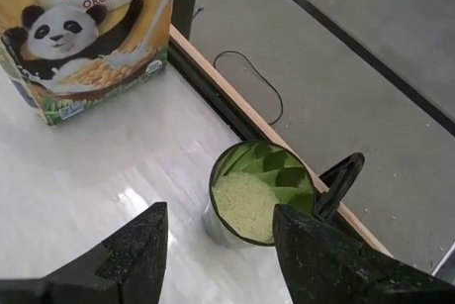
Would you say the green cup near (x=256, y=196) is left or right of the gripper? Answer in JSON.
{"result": "right"}
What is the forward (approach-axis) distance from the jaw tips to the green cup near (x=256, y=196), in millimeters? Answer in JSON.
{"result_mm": 172}
